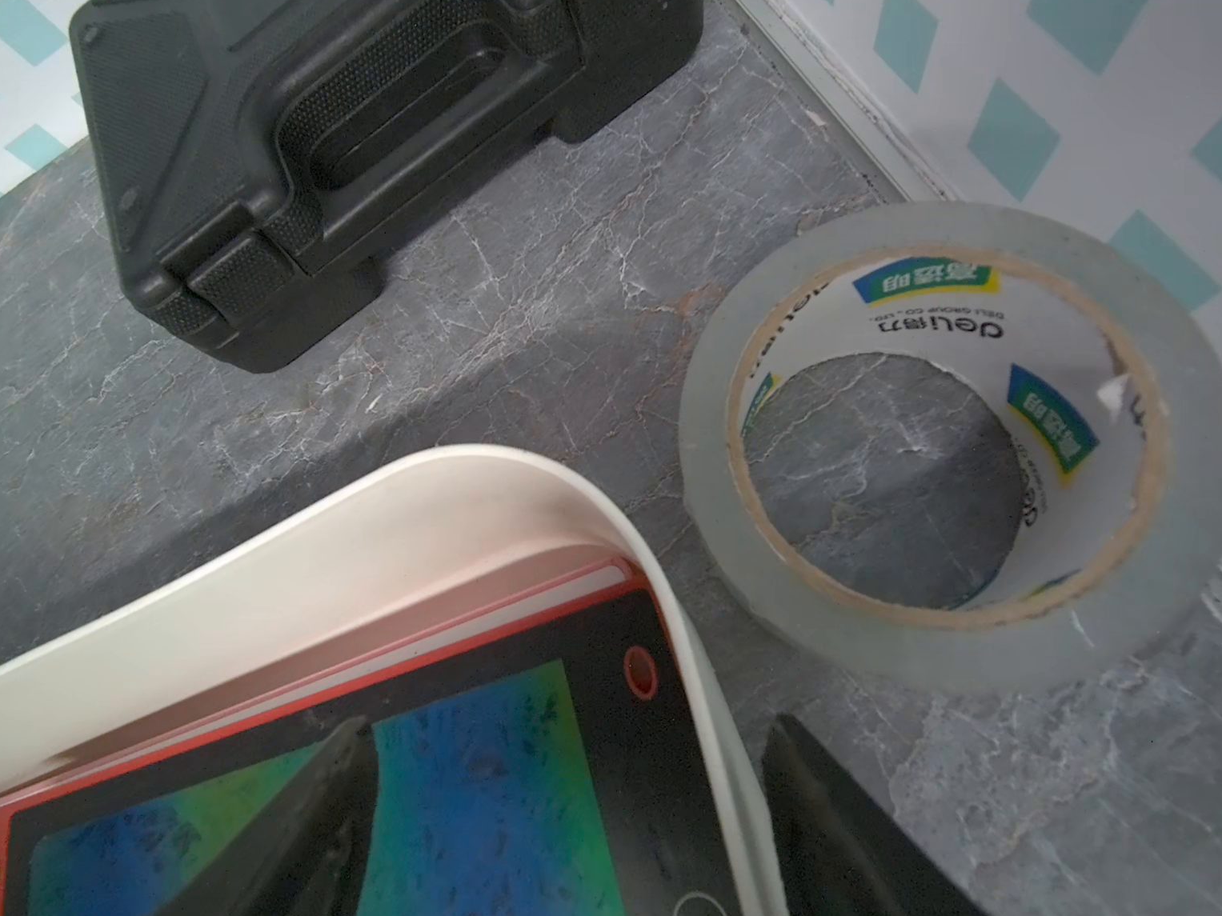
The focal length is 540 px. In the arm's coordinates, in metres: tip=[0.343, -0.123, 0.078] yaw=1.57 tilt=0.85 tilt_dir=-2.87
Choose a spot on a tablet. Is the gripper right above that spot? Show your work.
Tablet: pixel (544, 838)
Going straight down, the gripper lands at: (644, 725)
Error right in the image ≈ -0.026 m
Error up in the image ≈ -0.026 m
Image right, in the arm's axes = (cos(yaw), sin(yaw)) = (cos(1.57), sin(1.57)) = (0.001, 1.000)
Image up, in the arm's axes = (-sin(yaw), cos(yaw)) = (-1.000, 0.001)
Move = error right · image right + error up · image up = -0.026 · (0.001, 1.000) + (-0.026) · (-1.000, 0.001) = (0.026, -0.026) m
New position = tip + move = (0.343, -0.123) + (0.026, -0.026) = (0.369, -0.149) m
Length of the move = √(0.026² + (-0.026)²) = 0.037 m
Lined up (within 0.02 m)? 0.037 ≥ 0.02, so no
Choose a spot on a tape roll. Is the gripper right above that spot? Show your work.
Tape roll: pixel (981, 288)
Going straight down, the gripper lands at: (644, 725)
Error right in the image ≈ 0.092 m
Error up in the image ≈ 0.096 m
Image right, in the arm's axes = (cos(yaw), sin(yaw)) = (cos(1.57), sin(1.57)) = (0.001, 1.000)
Image up, in the arm's axes = (-sin(yaw), cos(yaw)) = (-1.000, 0.001)
Move = error right · image right + error up · image up = 0.092 · (0.001, 1.000) + 0.096 · (-1.000, 0.001) = (-0.096, 0.092) m
New position = tip + move = (0.343, -0.123) + (-0.096, 0.092) = (0.247, -0.031) m
Length of the move = √((-0.096)² + 0.092²) = 0.133 m
Lined up (within 0.02 m)? 0.133 ≥ 0.02, so no
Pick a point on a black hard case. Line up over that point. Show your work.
Black hard case: pixel (298, 118)
Going straight down, the gripper lands at: (644, 725)
Error right in the image ≈ -0.111 m
Error up in the image ≈ 0.192 m
Image right, in the arm's axes = (cos(yaw), sin(yaw)) = (cos(1.57), sin(1.57)) = (0.001, 1.000)
Image up, in the arm's axes = (-sin(yaw), cos(yaw)) = (-1.000, 0.001)
Move = error right · image right + error up · image up = -0.111 · (0.001, 1.000) + 0.192 · (-1.000, 0.001) = (-0.192, -0.111) m
New position = tip + move = (0.343, -0.123) + (-0.192, -0.111) = (0.151, -0.234) m
Length of the move = √((-0.192)² + (-0.111)²) = 0.222 m
Lined up to begin with (within 0.02 m)? 0.222 ≥ 0.02, so no
